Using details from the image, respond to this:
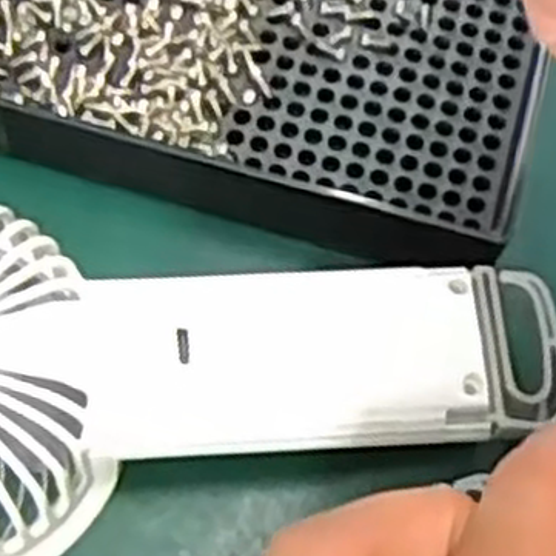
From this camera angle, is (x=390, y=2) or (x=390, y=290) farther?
(x=390, y=2)

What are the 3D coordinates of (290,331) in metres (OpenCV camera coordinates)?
(0.003, 0.012, 0.249)

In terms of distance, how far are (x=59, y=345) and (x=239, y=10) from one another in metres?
0.109

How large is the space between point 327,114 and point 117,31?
0.057m

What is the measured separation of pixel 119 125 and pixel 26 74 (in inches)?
1.07

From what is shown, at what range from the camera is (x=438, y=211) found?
0.282 metres

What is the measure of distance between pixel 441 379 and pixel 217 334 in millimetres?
49

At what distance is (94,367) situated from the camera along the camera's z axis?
0.771 ft

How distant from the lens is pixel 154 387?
23.8 cm

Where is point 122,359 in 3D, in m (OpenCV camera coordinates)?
(-0.033, 0.017, 0.237)

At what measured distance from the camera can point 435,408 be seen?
246mm

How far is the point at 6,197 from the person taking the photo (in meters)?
0.289

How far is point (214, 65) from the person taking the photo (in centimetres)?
29.0

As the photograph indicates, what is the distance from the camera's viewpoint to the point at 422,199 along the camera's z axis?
0.929 ft

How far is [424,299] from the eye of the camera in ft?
0.838

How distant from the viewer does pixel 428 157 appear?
0.944 ft

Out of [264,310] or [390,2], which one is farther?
[390,2]

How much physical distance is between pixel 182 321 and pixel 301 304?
0.088 feet

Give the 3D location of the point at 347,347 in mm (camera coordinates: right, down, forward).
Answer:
(15, 15, 249)

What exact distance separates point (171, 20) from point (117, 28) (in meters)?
0.014
